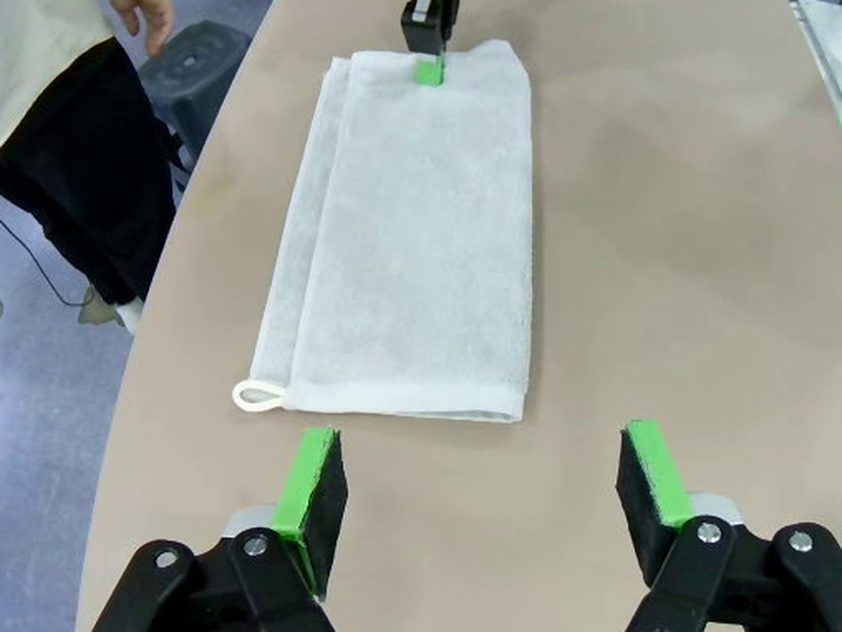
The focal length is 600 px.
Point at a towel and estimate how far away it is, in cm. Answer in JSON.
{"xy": [396, 314], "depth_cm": 40.9}
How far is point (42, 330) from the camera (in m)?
1.35
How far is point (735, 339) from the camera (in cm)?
39.4
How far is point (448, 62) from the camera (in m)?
0.53
